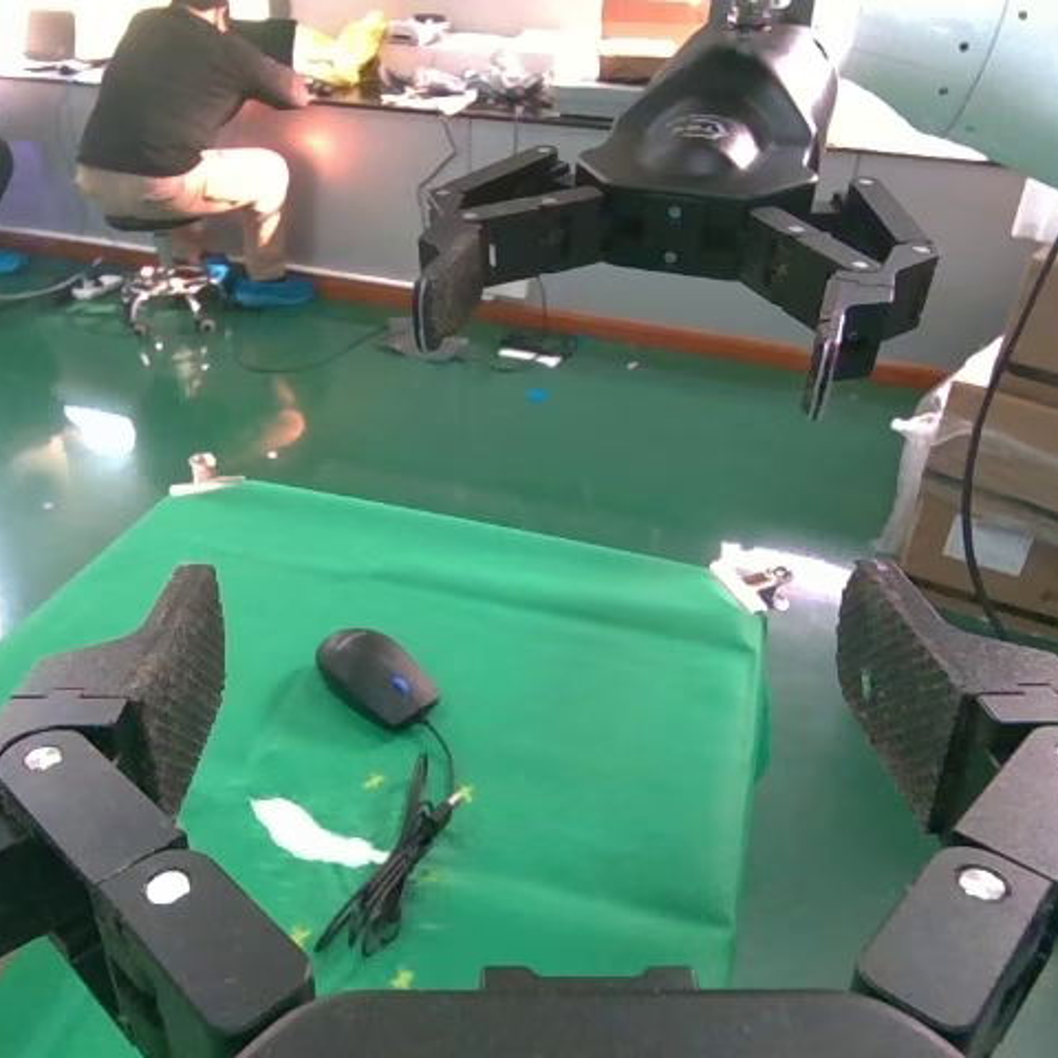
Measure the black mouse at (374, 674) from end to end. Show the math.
Real span: about 9.5 cm
Edge pixels: (333, 634), (418, 718)
Apparent span = sqrt((418 - 333)^2 + (718 - 634)^2) = 120 px
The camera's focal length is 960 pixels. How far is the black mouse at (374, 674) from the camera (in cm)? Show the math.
Distance = focal length * real span / apparent span = 960 * 9.5 / 120 = 76.0 cm
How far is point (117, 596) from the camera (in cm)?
82.4
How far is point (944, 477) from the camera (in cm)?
186.0
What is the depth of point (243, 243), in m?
3.313
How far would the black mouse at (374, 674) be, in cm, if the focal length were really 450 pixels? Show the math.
Distance = focal length * real span / apparent span = 450 * 9.5 / 120 = 35.6 cm
